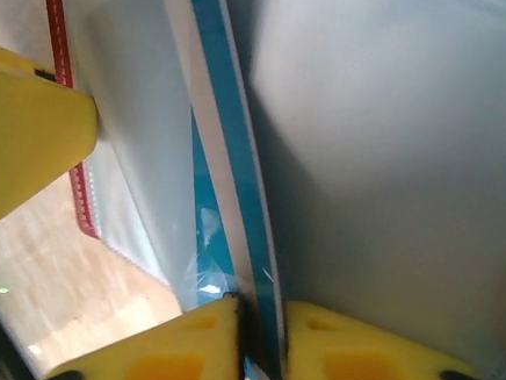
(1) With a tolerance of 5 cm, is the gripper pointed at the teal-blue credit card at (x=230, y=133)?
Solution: Yes
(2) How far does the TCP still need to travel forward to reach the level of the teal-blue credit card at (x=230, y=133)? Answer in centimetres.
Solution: 1.1 cm
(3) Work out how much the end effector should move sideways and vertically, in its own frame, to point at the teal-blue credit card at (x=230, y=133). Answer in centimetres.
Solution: 0.6 cm left, 3.7 cm up
